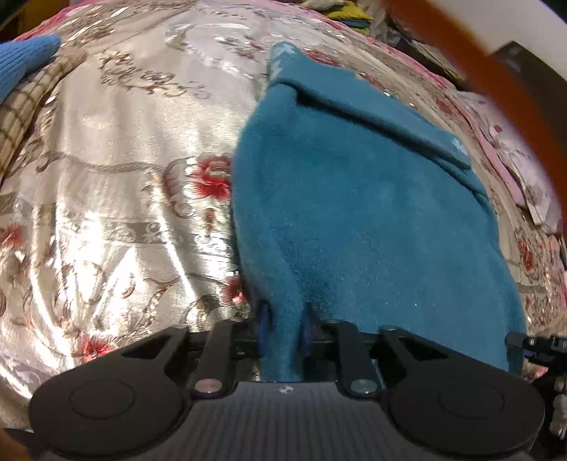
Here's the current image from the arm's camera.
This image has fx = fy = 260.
Operator: From the camera's viewpoint, is pixel (356, 28) closer in than pixel (288, 77)? Reply YES or NO.
Robot: NO.
Operator: From the camera's viewpoint, is pixel (97, 293) closer in than pixel (469, 320)? Reply YES or NO.
Robot: YES.
Operator: From the camera's viewpoint, is pixel (439, 271) closer in than pixel (192, 218)? Reply YES or NO.
Robot: NO.
Operator: Give me the depth of pixel (493, 334). Measure in millimeters. Digits only.
Robot: 232
